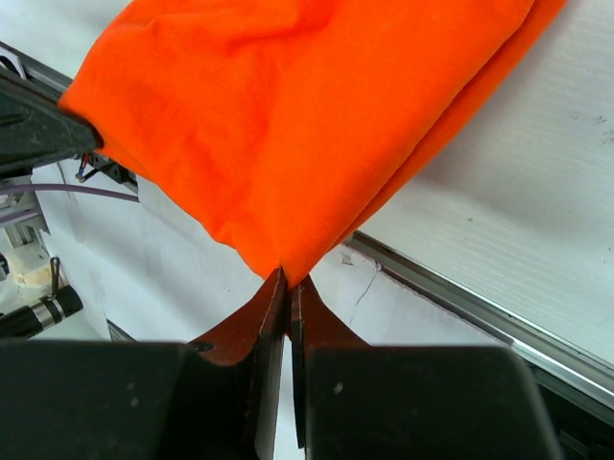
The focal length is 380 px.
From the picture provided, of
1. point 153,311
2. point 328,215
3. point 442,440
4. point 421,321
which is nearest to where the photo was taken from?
point 442,440

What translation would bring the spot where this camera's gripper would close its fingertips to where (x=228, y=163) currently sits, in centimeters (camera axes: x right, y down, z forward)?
(-3.3, -5.3, 3.9)

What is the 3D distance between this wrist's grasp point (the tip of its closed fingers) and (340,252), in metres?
0.113

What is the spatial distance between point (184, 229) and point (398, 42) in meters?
0.309

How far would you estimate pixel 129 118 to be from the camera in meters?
0.199

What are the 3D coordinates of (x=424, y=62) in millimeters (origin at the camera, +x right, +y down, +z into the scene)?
(45, -67, 144)

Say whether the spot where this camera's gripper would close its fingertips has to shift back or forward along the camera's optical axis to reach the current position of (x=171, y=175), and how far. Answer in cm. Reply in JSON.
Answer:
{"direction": "forward", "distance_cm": 4.4}

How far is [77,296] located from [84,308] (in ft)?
0.129

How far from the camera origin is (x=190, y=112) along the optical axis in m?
0.197

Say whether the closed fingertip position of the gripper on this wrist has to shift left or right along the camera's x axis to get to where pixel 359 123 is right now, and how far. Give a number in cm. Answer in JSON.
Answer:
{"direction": "right", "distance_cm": 2.7}

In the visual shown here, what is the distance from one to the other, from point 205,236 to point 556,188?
0.298m

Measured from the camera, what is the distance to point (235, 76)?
19.0 cm

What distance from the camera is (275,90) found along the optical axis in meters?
0.185

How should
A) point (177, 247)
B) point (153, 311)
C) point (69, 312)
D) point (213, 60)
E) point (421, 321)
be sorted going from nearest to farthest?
point (213, 60)
point (421, 321)
point (177, 247)
point (153, 311)
point (69, 312)

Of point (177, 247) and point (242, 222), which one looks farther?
point (177, 247)

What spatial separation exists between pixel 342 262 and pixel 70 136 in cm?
18.0

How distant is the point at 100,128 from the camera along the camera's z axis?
0.203 meters

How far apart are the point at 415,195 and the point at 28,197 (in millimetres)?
785

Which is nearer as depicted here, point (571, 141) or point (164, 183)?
point (571, 141)

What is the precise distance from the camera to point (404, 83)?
14.6 centimetres

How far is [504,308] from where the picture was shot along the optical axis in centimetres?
20.6

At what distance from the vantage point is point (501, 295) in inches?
8.03

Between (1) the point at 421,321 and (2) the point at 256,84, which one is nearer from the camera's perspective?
(2) the point at 256,84

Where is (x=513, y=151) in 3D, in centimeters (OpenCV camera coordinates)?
(9.4, -3.8, 17.0)

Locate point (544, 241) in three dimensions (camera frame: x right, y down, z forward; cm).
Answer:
(11.3, 0.2, 17.8)

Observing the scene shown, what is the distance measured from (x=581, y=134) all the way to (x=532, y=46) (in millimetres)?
41

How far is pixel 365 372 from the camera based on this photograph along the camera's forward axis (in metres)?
0.033
